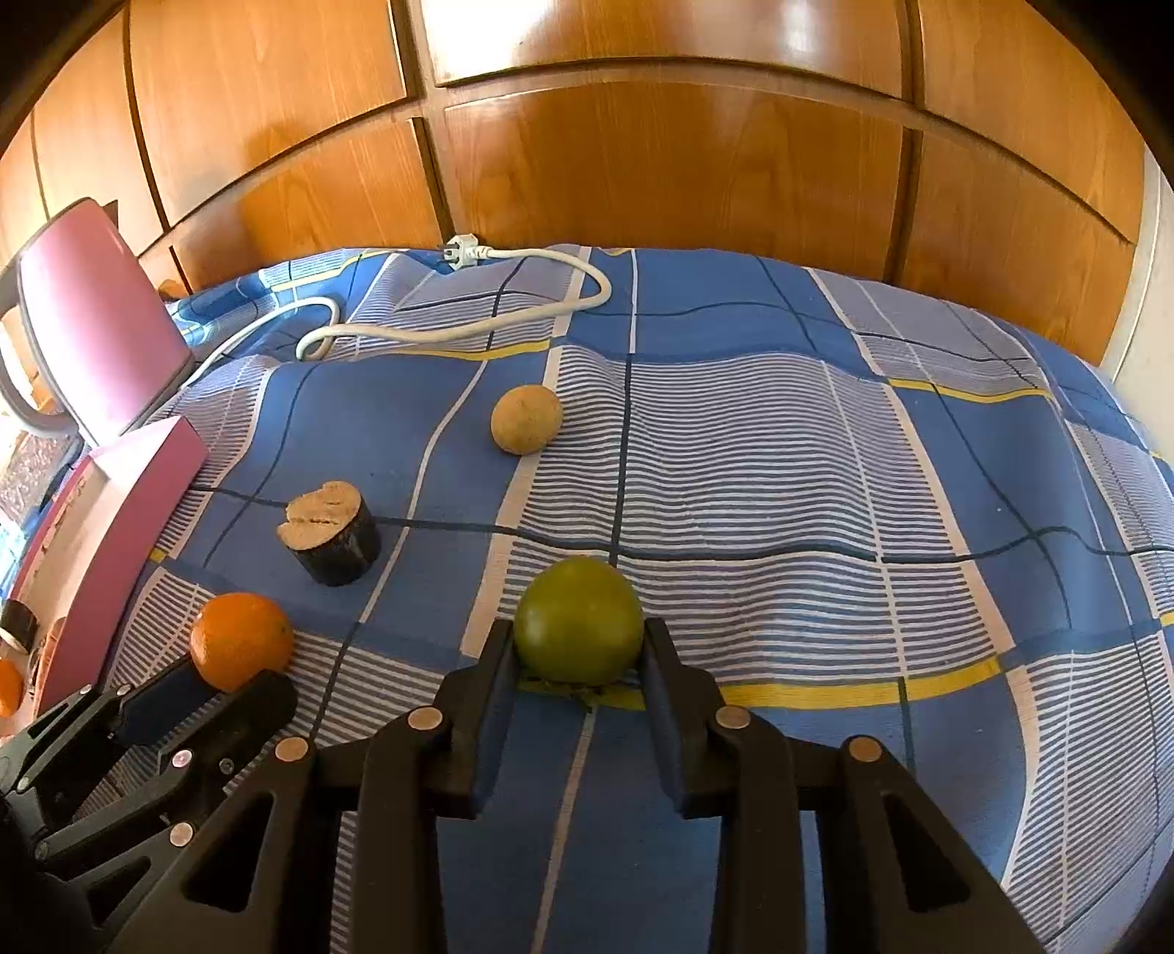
Input: Does the left half of the photo contain less or more of the tangerine at (x=241, y=650) than the right half? Return JSON.
Output: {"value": "more"}
Input: Would it be false to say the tangerine at (x=241, y=650) is to the right of the small tan round fruit at (x=525, y=420) from the camera's view? Return JSON.
Output: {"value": "yes"}
Input: If the lens is focused on the small tan round fruit at (x=525, y=420), should I tell the photographer to turn the focus nearer or farther to sharpen the round green fruit at (x=578, y=618)? Return JSON.
Output: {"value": "nearer"}
Input: Does `assert z(the small tan round fruit at (x=525, y=420)) <= z(the tangerine at (x=241, y=650))` pass, with z the distance along the camera's optical axis? Return JSON.
Output: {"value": "no"}
